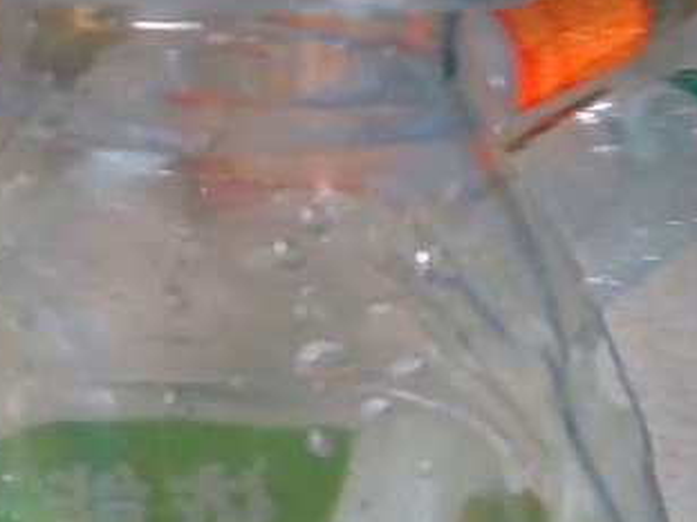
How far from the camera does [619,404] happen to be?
0.369 m

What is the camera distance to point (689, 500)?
378mm

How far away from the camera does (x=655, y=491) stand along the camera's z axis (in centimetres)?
37.2

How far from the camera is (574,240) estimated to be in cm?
29.5

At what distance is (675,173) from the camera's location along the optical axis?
330mm
